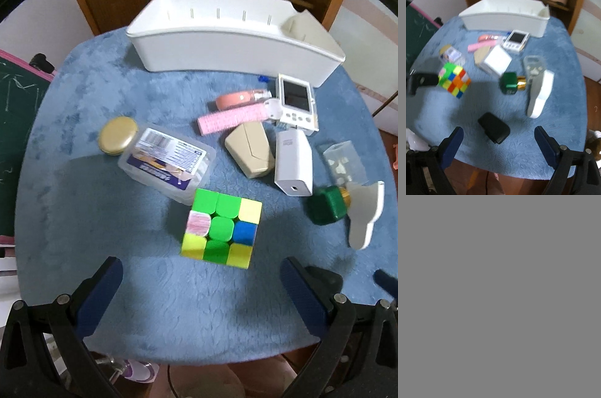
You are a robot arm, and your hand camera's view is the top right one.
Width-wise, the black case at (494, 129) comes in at 4 cm.
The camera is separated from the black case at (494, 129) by 15 cm.
